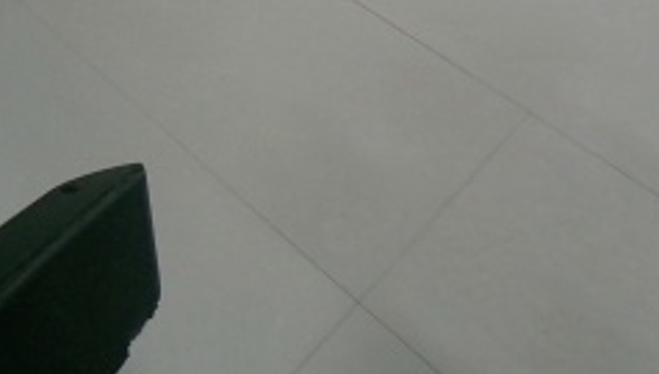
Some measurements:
[request] How far away does the surface at (607, 355) sit from the point where this was shot? Round it.
[reply] 0.18 m
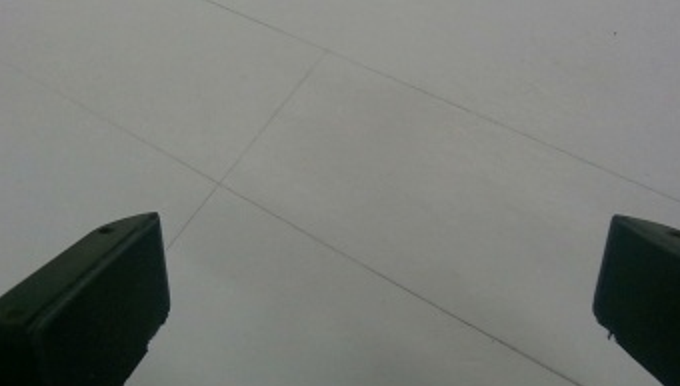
[request] How far away does the surface at (167, 333) sit from the point where this was shot? Round it.
[reply] 0.17 m
